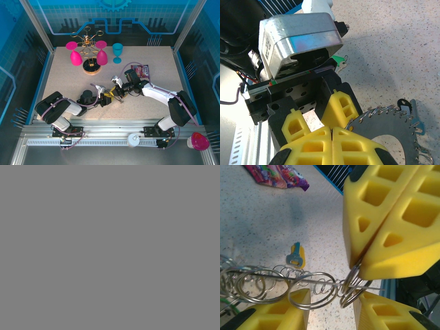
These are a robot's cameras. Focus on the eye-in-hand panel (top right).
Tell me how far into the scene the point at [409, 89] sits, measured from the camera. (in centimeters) It's roughly 21.4 cm from the lens.
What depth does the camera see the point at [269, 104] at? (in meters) It's 0.108 m away.
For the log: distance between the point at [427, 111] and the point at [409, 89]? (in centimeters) Approximately 4.0 cm.
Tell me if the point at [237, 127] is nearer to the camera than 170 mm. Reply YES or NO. NO
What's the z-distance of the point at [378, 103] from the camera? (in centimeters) Around 22.6 cm.
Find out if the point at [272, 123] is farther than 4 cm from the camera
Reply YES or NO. YES
